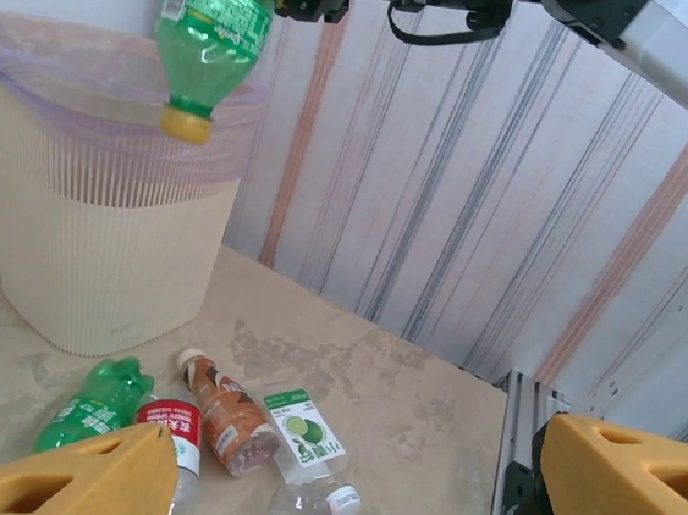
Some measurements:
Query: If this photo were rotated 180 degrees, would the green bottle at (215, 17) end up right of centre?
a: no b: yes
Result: b: yes
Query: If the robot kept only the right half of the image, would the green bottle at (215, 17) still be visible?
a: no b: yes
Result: a: no
